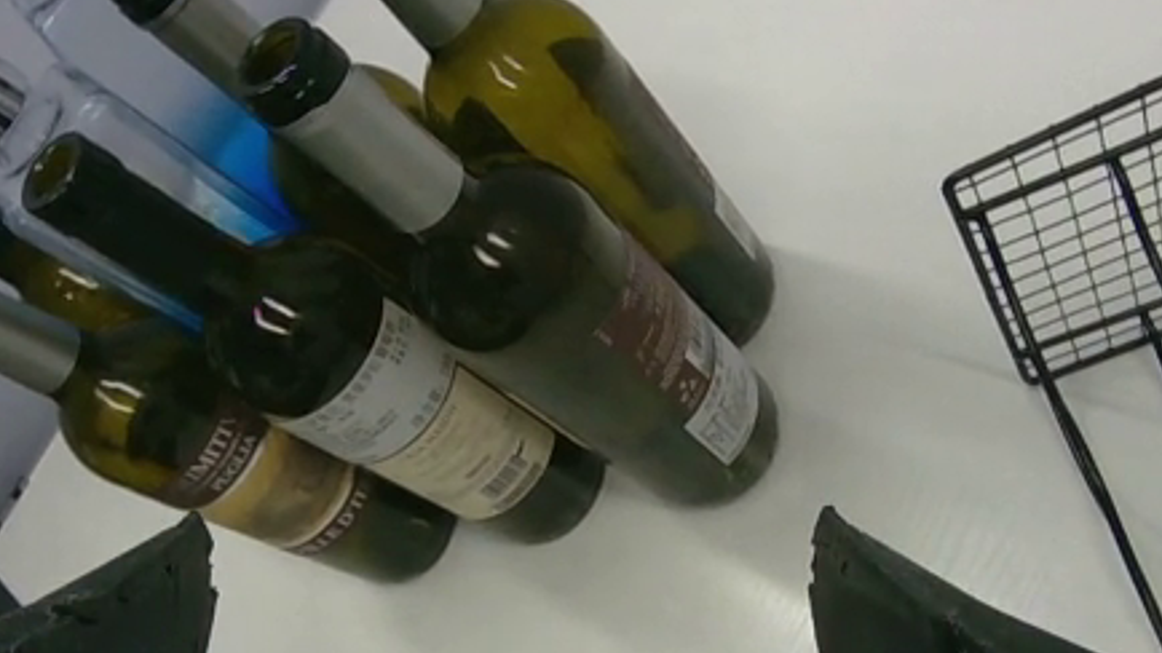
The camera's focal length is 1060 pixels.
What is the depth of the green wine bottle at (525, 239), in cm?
35.3
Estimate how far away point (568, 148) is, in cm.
38.1
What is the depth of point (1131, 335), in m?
0.420
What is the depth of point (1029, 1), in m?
0.505
